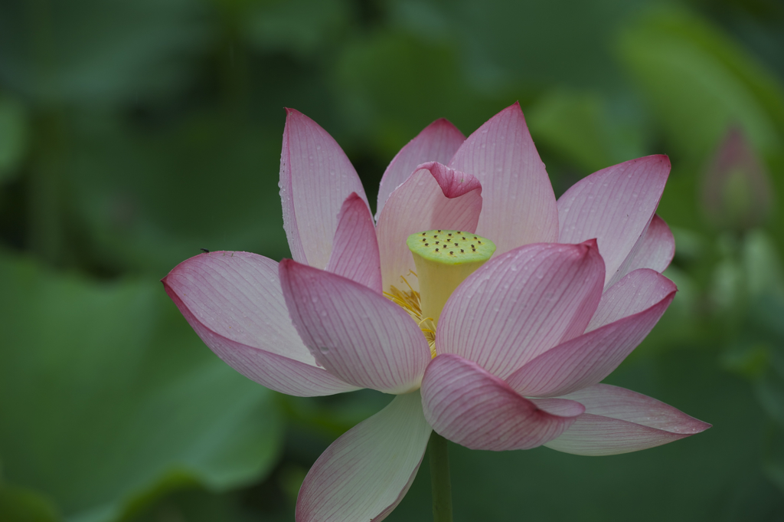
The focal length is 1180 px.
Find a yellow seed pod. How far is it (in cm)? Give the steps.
Pixel: (445, 264)
Endpoints: (422, 314), (468, 232)
Apparent span = √((468 − 422)² + (314 − 232)²) = 94 px
Physical span ≈ 3.5 cm
Distance = focal length × physical span / apparent span = 1180 × 3.5 / 94 = 43.9 cm
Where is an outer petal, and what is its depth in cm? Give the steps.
Pixel: (248, 321)
Endpoints: (184, 261), (331, 393)
Apparent span = √((331 − 184)² + (393 − 261)²) = 198 px
Physical span ≈ 7.1 cm
Distance = focal length × physical span / apparent span = 1180 × 7.1 / 198 = 42.3 cm
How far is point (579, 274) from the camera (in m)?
0.39
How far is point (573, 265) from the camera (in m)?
0.39
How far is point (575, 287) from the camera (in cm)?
39.4
